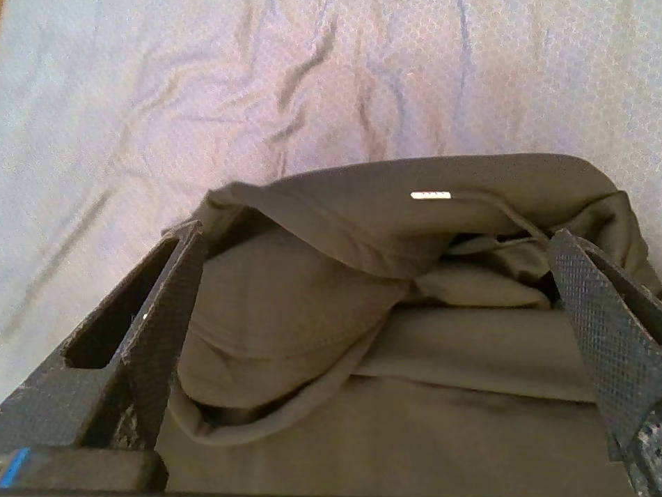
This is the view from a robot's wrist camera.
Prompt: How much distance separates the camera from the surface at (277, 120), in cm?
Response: Looks like 41.0cm.

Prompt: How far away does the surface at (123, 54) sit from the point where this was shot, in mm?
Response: 470mm from the camera.

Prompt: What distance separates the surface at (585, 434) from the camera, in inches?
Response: Around 10.1in.

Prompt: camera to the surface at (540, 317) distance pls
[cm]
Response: Looks like 27.7cm.

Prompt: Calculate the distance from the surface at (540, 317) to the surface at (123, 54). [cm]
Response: Estimated: 46.9cm.

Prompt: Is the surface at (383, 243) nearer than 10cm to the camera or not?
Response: no

